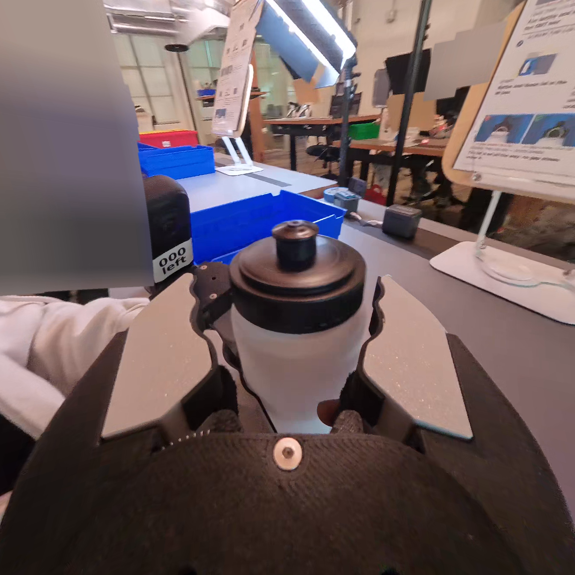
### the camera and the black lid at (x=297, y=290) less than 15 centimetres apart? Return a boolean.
true

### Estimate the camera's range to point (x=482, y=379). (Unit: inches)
It's about 2.8 inches away.

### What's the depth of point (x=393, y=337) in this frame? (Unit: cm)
Roughly 8.4 centimetres.

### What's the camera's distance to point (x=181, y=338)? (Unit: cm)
Roughly 8.2 centimetres from the viewpoint.

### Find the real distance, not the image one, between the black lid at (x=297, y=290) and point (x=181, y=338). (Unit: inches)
Somewhere around 1.8 inches.

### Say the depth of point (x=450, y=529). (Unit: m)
0.041 metres.

